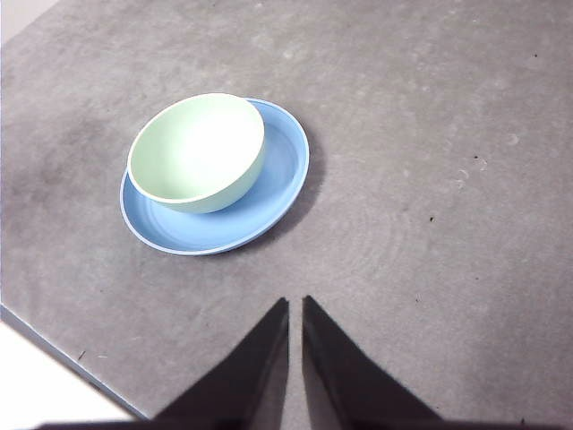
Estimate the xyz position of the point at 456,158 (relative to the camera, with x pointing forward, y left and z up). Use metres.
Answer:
(0.392, -0.157, 0.054)

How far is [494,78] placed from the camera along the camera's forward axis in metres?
0.44

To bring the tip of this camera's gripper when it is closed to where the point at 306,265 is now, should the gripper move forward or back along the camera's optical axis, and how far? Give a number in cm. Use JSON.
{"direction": "forward", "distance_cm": 23.6}

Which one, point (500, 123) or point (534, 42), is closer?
point (500, 123)

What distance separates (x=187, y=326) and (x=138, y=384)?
5.8 cm

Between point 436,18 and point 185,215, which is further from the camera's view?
point 436,18

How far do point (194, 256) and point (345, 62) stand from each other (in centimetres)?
30.0

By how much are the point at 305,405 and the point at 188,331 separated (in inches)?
4.63

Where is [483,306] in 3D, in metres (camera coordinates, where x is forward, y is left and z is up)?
(0.313, -0.146, -0.072)

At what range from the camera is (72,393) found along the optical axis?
1.109 feet

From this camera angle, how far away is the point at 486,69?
1.470ft

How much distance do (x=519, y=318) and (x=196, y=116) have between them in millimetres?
351

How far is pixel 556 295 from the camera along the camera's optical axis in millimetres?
307

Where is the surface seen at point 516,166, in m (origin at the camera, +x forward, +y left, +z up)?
(0.375, -0.205, 0.044)

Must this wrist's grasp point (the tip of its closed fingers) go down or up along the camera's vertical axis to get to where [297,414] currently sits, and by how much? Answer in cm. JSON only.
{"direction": "down", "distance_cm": 11.7}

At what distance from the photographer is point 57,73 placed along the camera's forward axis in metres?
0.61

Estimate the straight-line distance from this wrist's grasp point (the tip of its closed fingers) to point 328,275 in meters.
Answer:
0.23

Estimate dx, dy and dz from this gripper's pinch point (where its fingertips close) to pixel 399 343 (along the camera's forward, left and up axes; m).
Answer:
(0.187, -0.080, -0.070)

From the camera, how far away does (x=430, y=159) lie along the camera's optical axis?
1.299 ft

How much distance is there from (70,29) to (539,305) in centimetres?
77.9

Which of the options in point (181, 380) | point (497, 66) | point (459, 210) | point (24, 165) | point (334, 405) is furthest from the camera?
point (24, 165)

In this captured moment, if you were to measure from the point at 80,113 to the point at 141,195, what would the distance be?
0.713 ft

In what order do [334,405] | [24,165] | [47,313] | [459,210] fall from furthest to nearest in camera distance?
[24,165]
[47,313]
[459,210]
[334,405]

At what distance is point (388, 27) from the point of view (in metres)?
0.52

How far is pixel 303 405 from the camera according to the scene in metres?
0.30

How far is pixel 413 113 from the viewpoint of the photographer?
0.43 meters

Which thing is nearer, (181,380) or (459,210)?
(181,380)
